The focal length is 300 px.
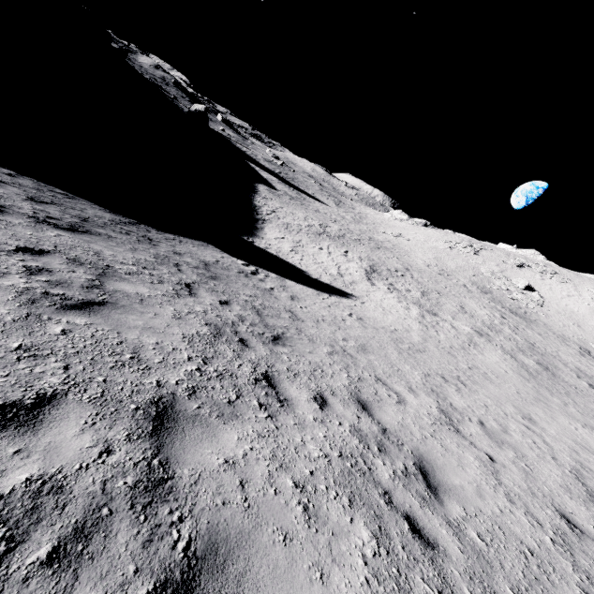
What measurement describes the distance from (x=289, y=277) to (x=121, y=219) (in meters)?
8.64

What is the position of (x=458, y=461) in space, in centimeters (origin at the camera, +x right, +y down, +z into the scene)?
(301, 305, 557)

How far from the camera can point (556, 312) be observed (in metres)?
39.1

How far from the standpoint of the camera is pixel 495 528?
162 inches

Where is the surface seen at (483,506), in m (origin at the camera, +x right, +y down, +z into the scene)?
(2.81, 3.15, 4.51)

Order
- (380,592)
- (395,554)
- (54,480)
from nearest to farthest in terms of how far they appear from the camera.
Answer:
1. (54,480)
2. (380,592)
3. (395,554)

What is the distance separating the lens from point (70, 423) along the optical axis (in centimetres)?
261

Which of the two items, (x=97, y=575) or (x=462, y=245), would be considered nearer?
(x=97, y=575)

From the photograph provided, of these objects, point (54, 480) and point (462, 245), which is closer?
point (54, 480)

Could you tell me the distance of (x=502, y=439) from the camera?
7.60 meters

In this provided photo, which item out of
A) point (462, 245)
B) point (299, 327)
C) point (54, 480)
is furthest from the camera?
point (462, 245)

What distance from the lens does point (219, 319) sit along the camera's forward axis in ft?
22.7

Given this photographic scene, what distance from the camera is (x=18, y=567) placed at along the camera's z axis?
1.65m

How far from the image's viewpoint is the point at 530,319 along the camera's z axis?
3439cm

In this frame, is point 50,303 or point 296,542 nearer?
point 296,542

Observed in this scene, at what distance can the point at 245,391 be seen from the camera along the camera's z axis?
14.9ft

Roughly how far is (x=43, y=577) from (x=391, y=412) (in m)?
5.90

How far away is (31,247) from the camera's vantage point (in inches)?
216

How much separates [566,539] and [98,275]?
916 cm

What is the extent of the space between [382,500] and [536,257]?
77602mm

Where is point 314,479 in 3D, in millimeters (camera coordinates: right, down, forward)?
(197, 2072, 3415)

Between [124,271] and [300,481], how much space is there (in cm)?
588

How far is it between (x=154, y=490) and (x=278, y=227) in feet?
92.9
